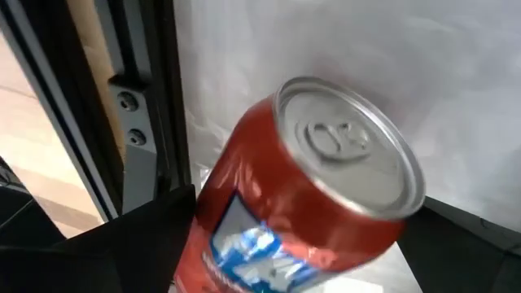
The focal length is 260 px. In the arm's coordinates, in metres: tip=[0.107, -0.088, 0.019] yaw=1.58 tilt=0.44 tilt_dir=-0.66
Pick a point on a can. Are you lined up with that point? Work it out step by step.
Can: at (312, 192)
Where the gripper would land: (287, 195)
Gap right in the picture ≈ 0.010 m
Gap up in the picture ≈ 0.031 m
Picture right, in the arm's axes = (cos(yaw), sin(yaw)) = (cos(1.58), sin(1.58)) = (-0.009, 1.000)
Picture up, in the arm's axes = (-sin(yaw), cos(yaw)) = (-1.000, -0.009)
Move = gap right × picture right + gap up × picture up = 0.010 × (-0.009, 1.000) + 0.031 × (-1.000, -0.009) = (-0.031, 0.010) m
Target = tip + move = (0.107, -0.088) + (-0.031, 0.010) = (0.076, -0.078) m
Distance to move = √((-0.031)² + 0.010²) = 0.033 m
Lined up (within 0.02 m)? 0.033 ≥ 0.02, so no
